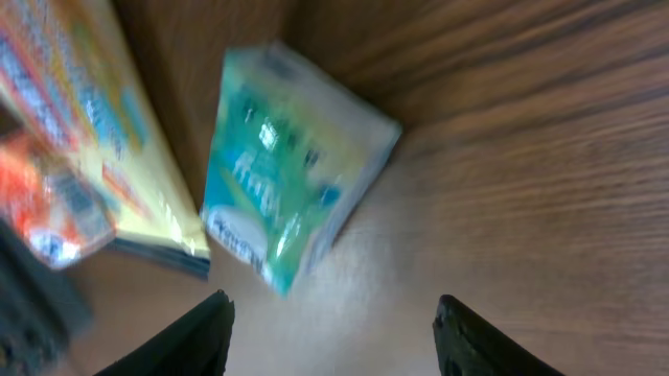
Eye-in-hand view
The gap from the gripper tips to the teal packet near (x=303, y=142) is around 4.7 cm.
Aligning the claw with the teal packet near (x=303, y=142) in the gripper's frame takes 0.7 cm left and 4.4 cm up.
